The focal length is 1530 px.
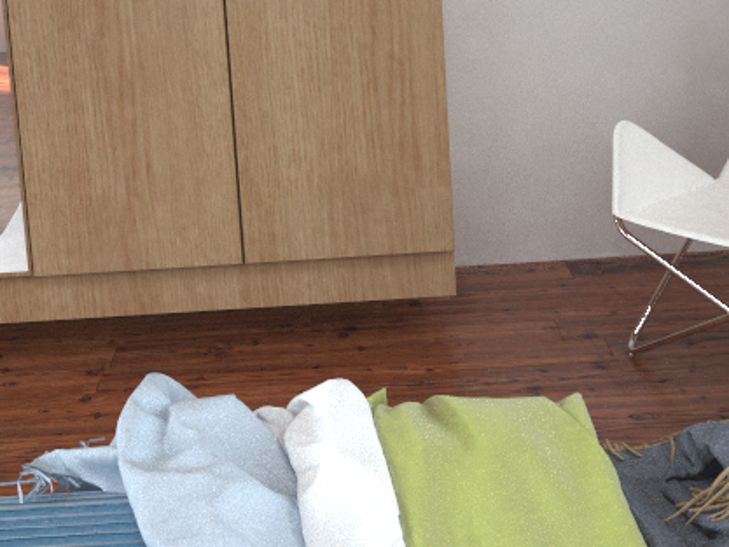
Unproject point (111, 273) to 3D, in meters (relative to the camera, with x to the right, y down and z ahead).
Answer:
(-0.53, 0.00, 3.23)

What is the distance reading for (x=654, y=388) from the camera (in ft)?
9.99

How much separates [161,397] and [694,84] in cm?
207

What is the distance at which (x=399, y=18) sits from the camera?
10.0 feet

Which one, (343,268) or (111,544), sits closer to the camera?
(111,544)

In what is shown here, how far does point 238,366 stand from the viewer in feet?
10.8

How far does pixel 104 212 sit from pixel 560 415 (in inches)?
56.2

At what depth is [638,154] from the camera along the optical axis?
3119 millimetres

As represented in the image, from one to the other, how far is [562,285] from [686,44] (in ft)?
2.17

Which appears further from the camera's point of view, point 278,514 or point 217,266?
point 217,266

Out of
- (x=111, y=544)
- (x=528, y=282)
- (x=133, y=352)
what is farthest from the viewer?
(x=528, y=282)

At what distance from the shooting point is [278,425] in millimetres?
2120

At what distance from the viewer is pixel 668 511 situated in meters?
1.85

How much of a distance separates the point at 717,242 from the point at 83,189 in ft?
4.17

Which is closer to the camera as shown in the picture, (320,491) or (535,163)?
(320,491)

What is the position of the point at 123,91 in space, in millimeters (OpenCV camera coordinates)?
(-492, -369, 3080)

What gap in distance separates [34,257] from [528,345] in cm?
106

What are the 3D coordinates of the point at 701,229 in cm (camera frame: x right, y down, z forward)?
(64, -9, 294)

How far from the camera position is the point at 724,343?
128 inches

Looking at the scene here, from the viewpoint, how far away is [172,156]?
312cm

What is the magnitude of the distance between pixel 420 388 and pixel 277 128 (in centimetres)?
60

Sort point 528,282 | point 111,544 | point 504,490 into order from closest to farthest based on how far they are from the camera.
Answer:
point 504,490 < point 111,544 < point 528,282

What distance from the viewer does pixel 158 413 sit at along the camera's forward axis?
2.06 m
